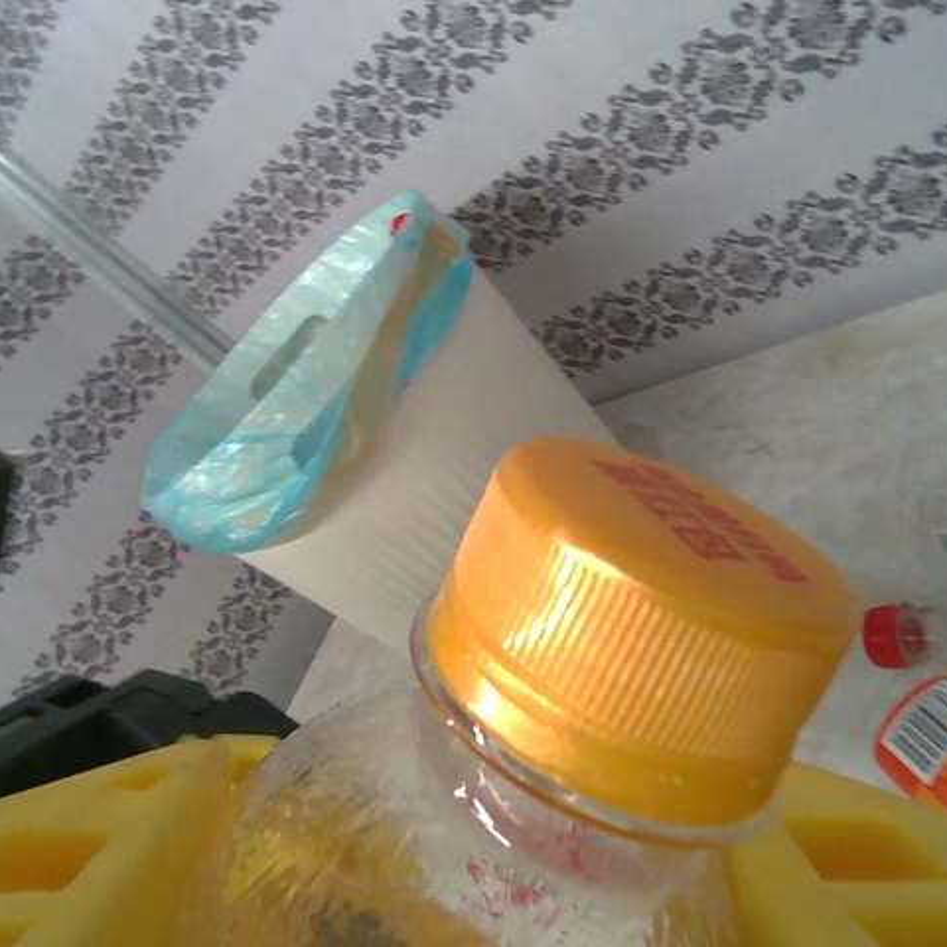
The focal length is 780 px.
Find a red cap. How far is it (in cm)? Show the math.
Pixel: (896, 642)
Endpoints: (894, 604), (894, 667)
Span in the image = 667 - 604 = 63 px
Actual span ~ 2.9 cm
Depth = focal length * actual span / span in the image = 780 * 2.9 / 63 = 35.9 cm
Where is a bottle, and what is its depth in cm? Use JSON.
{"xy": [628, 642], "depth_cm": 5.6}
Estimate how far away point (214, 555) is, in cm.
90.0
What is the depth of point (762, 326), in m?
0.631
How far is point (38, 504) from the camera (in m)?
0.791
